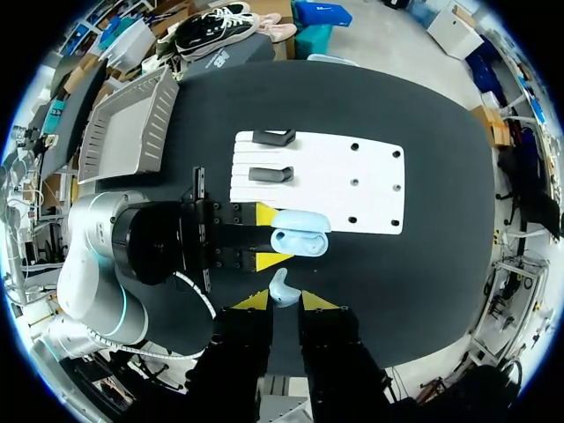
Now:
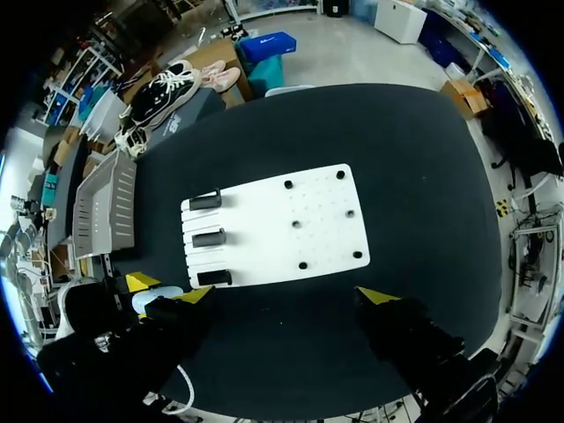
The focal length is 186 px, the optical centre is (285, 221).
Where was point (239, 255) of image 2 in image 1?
[295, 196]
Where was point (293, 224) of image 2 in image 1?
[353, 181]
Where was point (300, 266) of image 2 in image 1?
[350, 220]
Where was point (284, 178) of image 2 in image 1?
[352, 140]
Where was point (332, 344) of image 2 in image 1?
[354, 300]
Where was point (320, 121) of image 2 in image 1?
[386, 103]
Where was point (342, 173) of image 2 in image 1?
[398, 153]
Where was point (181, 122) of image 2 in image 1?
[229, 59]
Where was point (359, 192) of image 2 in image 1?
[406, 174]
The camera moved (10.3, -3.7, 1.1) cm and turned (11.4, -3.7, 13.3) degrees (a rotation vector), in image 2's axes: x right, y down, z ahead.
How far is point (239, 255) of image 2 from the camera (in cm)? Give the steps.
Same point in image 1: (295, 196)
Lens distortion: small
Corrected for the turn = (295, 196) rotated by (-11.4, 3.7, -13.3) degrees = (305, 230)
Parallax in x = 305 − 239 = 66 px
Pixels from centre = 305 − 285 = 20 px
Depth = (focal length × move right − pixels from centre × move ahead) / parallax = (186 × 10.3 − 20 × 1.1) / 66 = (1915.8 − 22) / 66 = 1893.8 / 66 = 28.7 cm
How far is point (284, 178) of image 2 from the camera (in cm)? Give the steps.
Same point in image 1: (352, 140)
Lens distortion: too large to triangulate
Estimated depth ≈ 28.2 cm
